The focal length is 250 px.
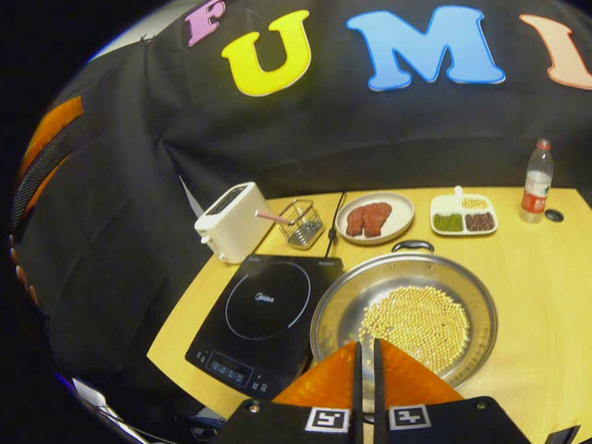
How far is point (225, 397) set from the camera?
0.322 m

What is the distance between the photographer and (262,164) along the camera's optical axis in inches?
32.66

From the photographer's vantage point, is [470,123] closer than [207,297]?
Yes

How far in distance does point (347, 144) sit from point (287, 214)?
0.282 meters

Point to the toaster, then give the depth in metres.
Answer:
(231,221), 0.615 metres

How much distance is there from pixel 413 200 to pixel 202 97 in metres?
0.834

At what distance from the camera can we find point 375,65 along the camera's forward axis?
1.465 ft

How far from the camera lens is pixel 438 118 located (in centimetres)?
47.0

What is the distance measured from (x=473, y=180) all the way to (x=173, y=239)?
118.9 cm

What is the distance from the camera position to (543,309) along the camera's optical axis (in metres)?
0.203

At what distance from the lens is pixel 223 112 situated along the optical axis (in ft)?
2.400

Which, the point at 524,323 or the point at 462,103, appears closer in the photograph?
the point at 524,323

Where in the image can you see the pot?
(404, 318)

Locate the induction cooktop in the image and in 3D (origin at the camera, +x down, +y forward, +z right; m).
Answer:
[264, 312], at (0.184, 0.411, -0.066)

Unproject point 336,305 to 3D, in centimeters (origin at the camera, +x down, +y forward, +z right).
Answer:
(14.7, 34.5, 5.9)

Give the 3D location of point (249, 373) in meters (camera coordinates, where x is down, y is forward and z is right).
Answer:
(0.264, 0.306, -0.094)

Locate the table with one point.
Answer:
(577,297)

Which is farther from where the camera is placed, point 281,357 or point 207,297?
point 207,297

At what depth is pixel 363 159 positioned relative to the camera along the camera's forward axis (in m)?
0.662

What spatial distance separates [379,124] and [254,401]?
662 mm

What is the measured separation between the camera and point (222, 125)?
0.770 meters
